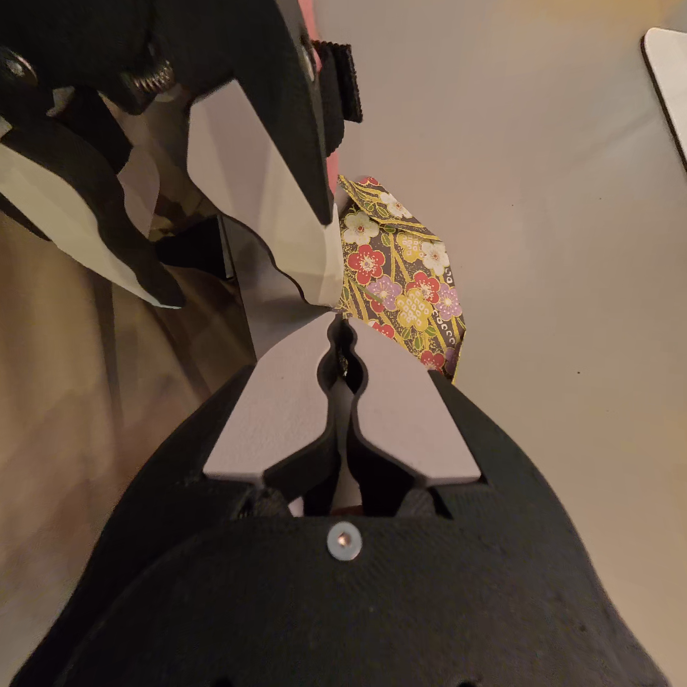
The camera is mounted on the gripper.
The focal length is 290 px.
How much distance lies between the pale table at column 539, row 185 and the folded paper at column 402, row 278, point to point? Answer in a sentence.
The actual distance between the pale table at column 539, row 185 and the folded paper at column 402, row 278 is close to 141 millimeters.

Which is at less depth: the spot at column 641, row 357 or the white flat board at column 669, row 93? Answer in a sentence.
Of the spot at column 641, row 357 and the white flat board at column 669, row 93, the lower depth value goes to the spot at column 641, row 357.

Compare the pale table at column 539, row 185 with the folded paper at column 402, row 278: which one is closer to the camera? Answer in a sentence.
Comparing the pale table at column 539, row 185 with the folded paper at column 402, row 278, the nearer to the camera is the folded paper.

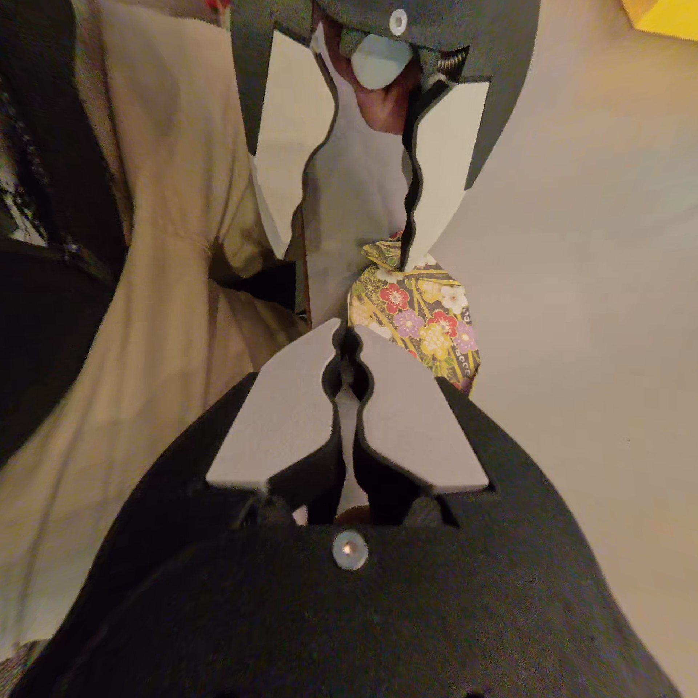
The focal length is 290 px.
How much distance lies between the floral paper at column 426, row 325 and the cream-white table at column 585, row 340, point to point? Answer in a sentence.
The actual distance between the floral paper at column 426, row 325 and the cream-white table at column 585, row 340 is close to 128 millimeters.

Which is at less depth: the floral paper at column 426, row 325 or the cream-white table at column 585, row 340? Answer in a sentence.
Of the floral paper at column 426, row 325 and the cream-white table at column 585, row 340, the lower depth value goes to the floral paper.

Compare the spot at column 446, row 67 with the spot at column 77, row 184: which one is closer to the camera? Answer in a sentence.
Comparing the spot at column 446, row 67 with the spot at column 77, row 184, the nearer to the camera is the spot at column 446, row 67.

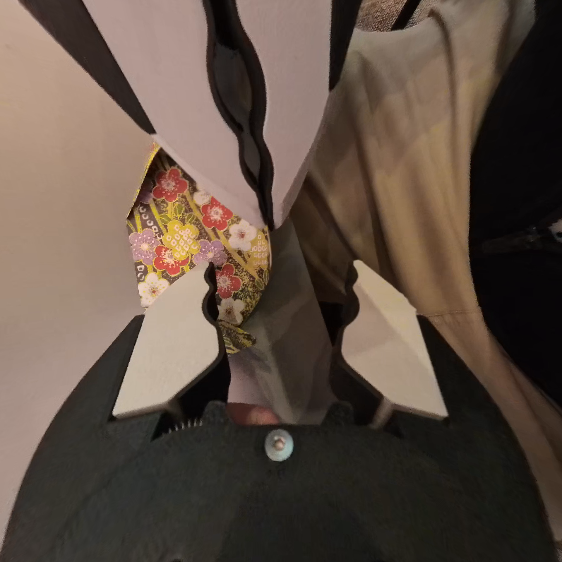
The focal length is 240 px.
How much distance lies between the cream table at column 61, row 213 and the beige cloth at column 410, row 182, point to point? Answer in a sentence.
The actual distance between the cream table at column 61, row 213 and the beige cloth at column 410, row 182 is close to 224 millimeters.

Which is at less depth: the spot at column 216, row 350 or the beige cloth at column 410, row 182? Answer in a sentence.
Of the spot at column 216, row 350 and the beige cloth at column 410, row 182, the lower depth value goes to the spot at column 216, row 350.

Compare the cream table at column 61, row 213 with the spot at column 398, row 166: which one is closer to the camera? Answer in a sentence.
Comparing the cream table at column 61, row 213 with the spot at column 398, row 166, the nearer to the camera is the cream table at column 61, row 213.

